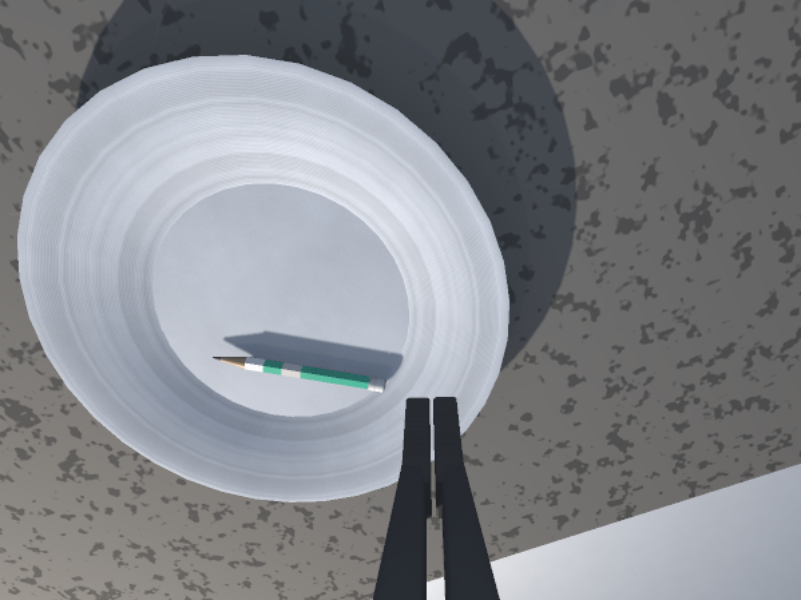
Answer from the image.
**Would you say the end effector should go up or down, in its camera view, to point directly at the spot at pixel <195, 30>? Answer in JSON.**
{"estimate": "up"}

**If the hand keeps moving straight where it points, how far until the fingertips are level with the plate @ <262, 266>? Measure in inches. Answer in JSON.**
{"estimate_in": 4.0}

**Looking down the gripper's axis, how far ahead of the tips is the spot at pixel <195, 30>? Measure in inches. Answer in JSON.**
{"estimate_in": 4.2}

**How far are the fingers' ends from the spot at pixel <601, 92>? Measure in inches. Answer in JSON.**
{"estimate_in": 6.0}

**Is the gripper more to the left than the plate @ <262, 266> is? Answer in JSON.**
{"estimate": false}

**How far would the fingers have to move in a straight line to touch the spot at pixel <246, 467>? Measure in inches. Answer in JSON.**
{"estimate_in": 6.7}

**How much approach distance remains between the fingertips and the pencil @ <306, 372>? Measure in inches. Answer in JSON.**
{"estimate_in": 3.7}

